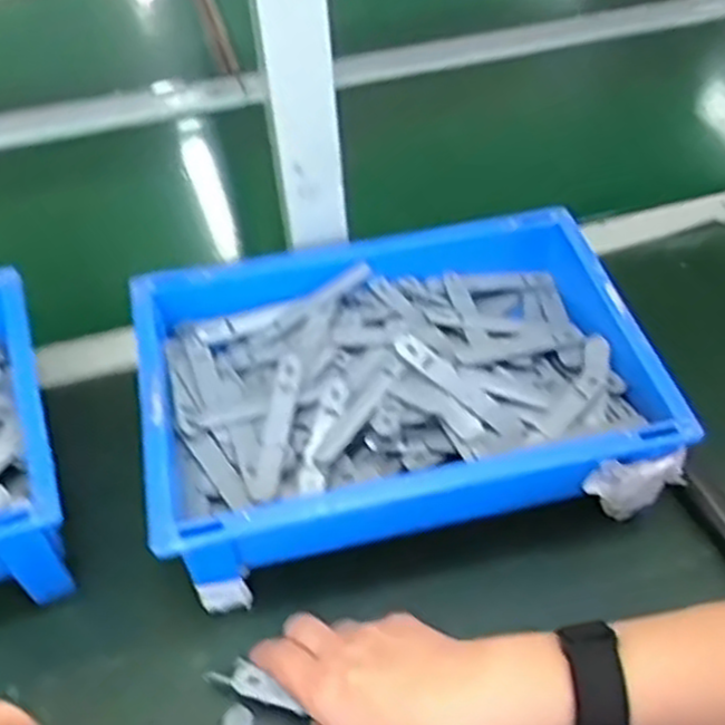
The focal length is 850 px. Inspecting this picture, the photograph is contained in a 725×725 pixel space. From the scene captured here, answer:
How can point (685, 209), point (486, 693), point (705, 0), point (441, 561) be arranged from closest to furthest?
point (486, 693) < point (441, 561) < point (685, 209) < point (705, 0)

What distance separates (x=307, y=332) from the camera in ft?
1.871

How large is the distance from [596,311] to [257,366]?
22.7 centimetres

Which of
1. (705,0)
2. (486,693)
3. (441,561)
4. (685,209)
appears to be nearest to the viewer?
(486,693)

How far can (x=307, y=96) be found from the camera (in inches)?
20.86

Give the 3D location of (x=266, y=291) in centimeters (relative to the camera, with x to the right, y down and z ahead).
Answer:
(-6.6, -4.8, 58.7)

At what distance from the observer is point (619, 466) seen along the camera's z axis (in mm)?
496

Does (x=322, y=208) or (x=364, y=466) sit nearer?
(x=364, y=466)

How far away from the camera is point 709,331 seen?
691 millimetres

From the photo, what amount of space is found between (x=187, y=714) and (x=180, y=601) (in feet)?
0.229

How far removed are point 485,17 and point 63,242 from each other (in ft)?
3.355

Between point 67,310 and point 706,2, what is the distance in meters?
1.468

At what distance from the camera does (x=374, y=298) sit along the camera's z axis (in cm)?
59.2

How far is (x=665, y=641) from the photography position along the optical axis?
1.271 ft

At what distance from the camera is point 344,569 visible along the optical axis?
511 millimetres

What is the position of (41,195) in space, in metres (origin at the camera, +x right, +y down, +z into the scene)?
(-0.664, -0.345, 1.809)

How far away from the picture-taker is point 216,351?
579 millimetres

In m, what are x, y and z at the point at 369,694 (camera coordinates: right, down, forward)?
(0.003, 0.157, 0.400)

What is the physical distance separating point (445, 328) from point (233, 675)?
0.253m

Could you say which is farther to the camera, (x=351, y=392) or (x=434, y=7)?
(x=434, y=7)

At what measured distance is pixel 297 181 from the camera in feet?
1.873

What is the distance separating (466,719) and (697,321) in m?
0.427
